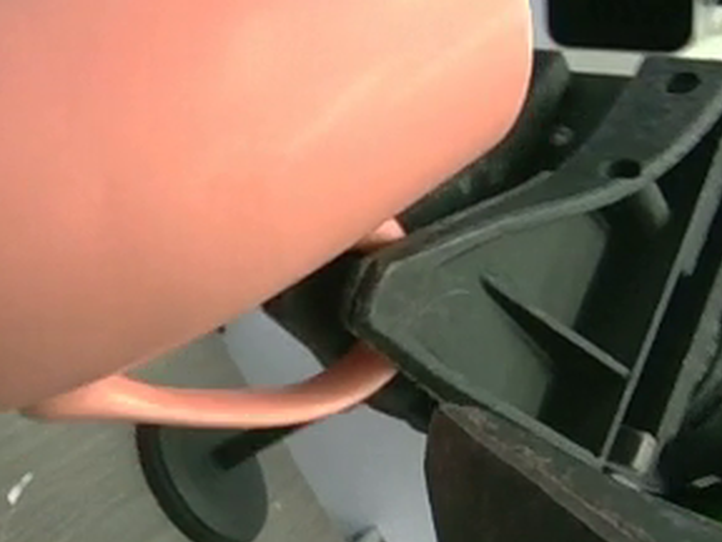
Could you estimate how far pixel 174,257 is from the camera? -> 15.0 cm.
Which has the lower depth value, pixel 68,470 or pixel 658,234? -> Pixel 658,234.
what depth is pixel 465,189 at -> 25.7 cm.
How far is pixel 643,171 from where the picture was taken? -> 25.1 cm.
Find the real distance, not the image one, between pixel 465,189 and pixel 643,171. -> 3.7 cm.
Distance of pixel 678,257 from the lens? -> 26.0 cm.
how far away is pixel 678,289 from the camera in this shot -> 27.3 cm.
